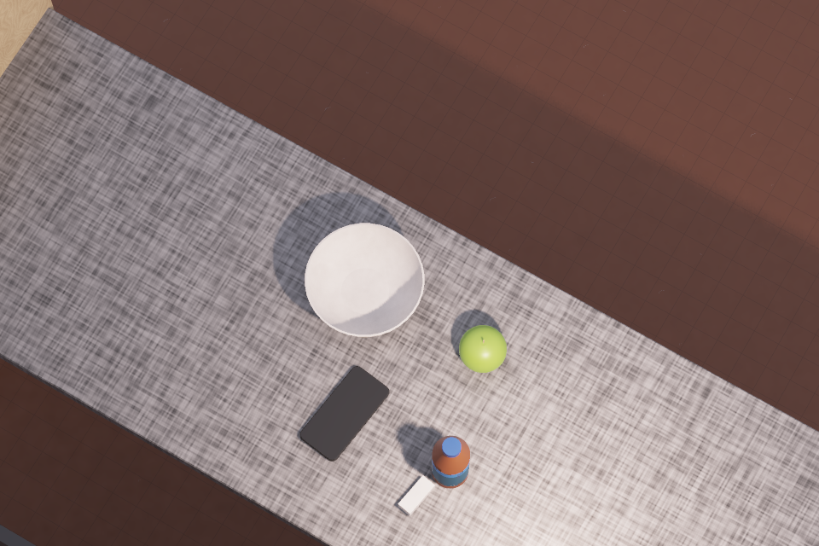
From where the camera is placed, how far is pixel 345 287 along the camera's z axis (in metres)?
4.313

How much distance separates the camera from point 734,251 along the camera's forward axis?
508.4 centimetres

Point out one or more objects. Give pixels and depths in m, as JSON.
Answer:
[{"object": "bottle", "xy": [450, 461], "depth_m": 4.091}, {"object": "phone", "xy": [344, 413], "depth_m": 4.240}]

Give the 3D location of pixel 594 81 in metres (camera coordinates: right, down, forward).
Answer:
(0.369, -0.383, 5.198)

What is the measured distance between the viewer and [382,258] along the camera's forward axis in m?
4.321

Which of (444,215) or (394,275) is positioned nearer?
(394,275)

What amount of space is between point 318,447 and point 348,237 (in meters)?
0.355

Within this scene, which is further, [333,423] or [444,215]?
[444,215]

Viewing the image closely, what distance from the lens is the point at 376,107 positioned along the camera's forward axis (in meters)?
5.180

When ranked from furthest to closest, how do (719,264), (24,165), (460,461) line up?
(719,264) → (24,165) → (460,461)

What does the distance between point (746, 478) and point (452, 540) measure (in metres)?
0.487

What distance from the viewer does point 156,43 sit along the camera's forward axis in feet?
17.138

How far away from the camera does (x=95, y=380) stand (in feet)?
13.996

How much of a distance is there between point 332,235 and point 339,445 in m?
0.348

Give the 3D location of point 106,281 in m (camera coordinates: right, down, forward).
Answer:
(-0.504, 0.015, 4.320)

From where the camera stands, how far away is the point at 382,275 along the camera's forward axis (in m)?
4.320

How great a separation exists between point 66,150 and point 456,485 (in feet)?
2.886

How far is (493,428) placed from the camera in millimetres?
4241
